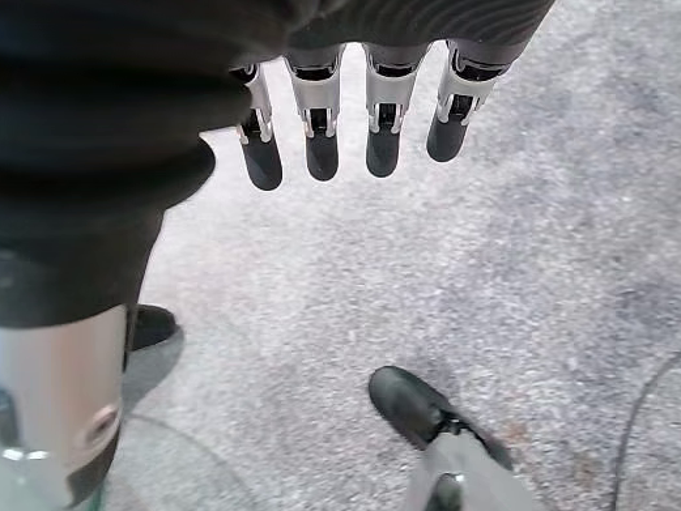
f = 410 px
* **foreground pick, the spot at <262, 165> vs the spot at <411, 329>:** The spot at <262, 165>
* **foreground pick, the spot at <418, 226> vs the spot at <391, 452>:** The spot at <391, 452>
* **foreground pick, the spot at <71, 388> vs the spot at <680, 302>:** The spot at <71, 388>
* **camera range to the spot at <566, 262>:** 57.0 cm
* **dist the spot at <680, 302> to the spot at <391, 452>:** 41.8 cm
